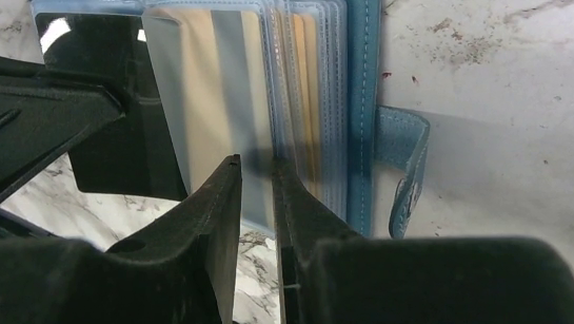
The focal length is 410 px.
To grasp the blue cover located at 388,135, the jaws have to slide right.
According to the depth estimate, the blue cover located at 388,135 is 14 cm from the camera.
